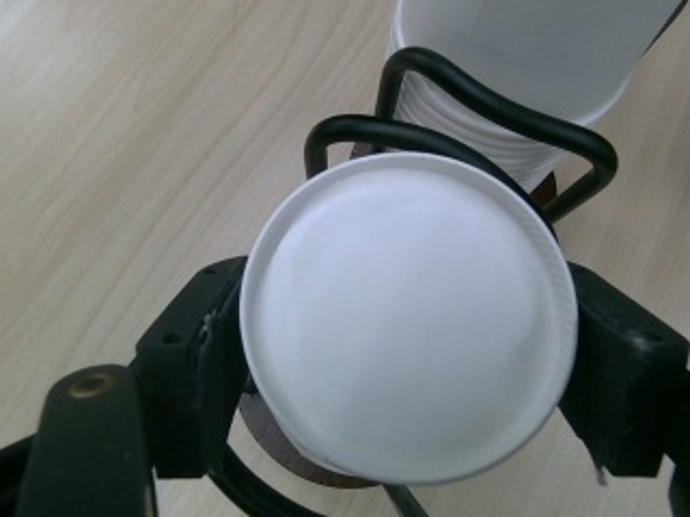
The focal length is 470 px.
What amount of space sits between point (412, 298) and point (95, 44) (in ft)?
0.909

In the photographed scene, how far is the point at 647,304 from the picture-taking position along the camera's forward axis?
9.19 inches

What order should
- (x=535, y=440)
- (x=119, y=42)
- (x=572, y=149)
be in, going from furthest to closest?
(x=119, y=42) > (x=535, y=440) > (x=572, y=149)

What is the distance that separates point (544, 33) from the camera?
105 millimetres

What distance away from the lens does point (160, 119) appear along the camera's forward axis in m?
0.255

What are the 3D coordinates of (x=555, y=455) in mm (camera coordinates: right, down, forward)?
(96, 91, 213)

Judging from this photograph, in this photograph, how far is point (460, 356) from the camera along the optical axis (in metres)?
0.075

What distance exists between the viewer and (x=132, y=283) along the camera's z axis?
230 millimetres

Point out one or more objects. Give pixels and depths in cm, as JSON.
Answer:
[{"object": "top white cup", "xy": [408, 317], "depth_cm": 7.7}]

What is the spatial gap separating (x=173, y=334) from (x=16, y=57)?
11.01 inches

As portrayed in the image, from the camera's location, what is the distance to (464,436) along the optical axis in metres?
0.073

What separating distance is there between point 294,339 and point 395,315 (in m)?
0.017

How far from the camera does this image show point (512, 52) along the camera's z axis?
0.112 m

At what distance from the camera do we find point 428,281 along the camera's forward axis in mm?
78

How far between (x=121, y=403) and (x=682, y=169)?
0.297 m

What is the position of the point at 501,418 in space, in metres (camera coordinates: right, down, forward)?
(0.025, 0.025, 0.073)

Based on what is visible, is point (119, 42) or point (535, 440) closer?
point (535, 440)

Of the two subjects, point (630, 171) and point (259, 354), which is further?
point (630, 171)
